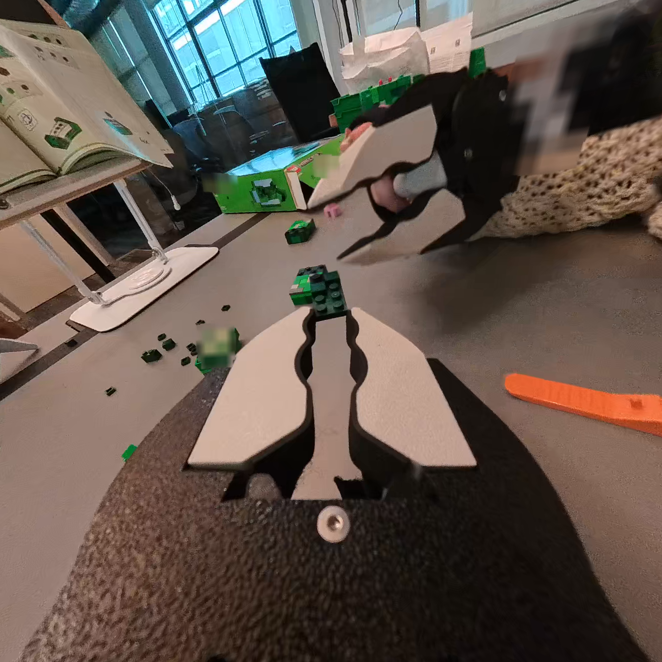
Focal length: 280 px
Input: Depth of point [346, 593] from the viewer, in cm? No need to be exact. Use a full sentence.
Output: The z-distance from the camera to point [346, 593] is 4cm.
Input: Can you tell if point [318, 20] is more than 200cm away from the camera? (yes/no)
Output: yes
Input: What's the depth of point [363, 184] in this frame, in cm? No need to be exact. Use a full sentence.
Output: Point [363, 184] has a depth from the camera of 16cm.
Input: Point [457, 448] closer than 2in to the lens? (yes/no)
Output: no
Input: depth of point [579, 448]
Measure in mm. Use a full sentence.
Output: In this image, the depth of point [579, 448] is roughly 138mm.
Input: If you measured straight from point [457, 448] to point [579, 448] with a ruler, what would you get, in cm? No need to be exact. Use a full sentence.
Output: In the real scene, point [457, 448] and point [579, 448] are separated by 12cm, point to point.
